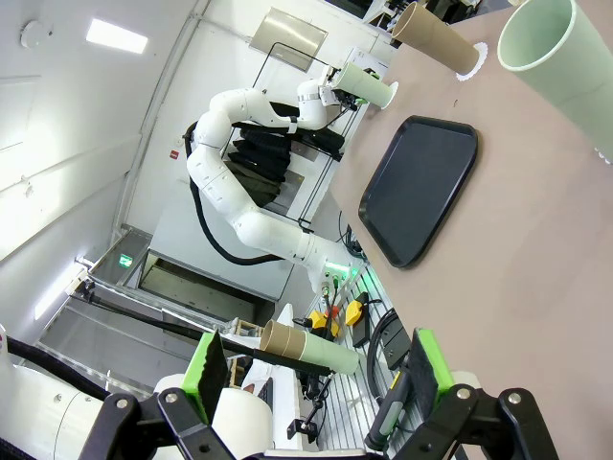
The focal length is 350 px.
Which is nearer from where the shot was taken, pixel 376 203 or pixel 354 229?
pixel 376 203

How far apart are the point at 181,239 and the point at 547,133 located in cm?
451.2

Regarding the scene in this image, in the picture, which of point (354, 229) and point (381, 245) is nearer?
point (381, 245)

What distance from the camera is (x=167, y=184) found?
4409mm

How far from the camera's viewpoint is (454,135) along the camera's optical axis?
1.781 feet

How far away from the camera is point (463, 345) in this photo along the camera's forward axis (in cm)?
36.4

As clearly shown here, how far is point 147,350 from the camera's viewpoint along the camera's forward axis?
10.950ft

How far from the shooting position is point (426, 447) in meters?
0.08

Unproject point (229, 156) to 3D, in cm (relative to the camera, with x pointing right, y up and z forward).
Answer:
(-95.5, 102.8, 407.6)

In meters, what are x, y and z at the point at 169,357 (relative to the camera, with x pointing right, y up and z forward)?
(-1.494, -1.260, 3.391)

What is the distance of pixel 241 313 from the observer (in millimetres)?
5546

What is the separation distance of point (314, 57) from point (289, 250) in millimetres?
3669

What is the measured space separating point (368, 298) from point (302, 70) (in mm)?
3793

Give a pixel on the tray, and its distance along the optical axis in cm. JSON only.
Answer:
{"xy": [420, 187], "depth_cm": 60.0}

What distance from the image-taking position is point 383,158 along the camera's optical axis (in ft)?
2.59

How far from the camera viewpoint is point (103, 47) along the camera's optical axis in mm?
2185

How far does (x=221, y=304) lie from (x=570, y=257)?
5.60 m

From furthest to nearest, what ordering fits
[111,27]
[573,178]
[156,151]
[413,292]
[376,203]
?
[156,151] → [111,27] → [376,203] → [413,292] → [573,178]
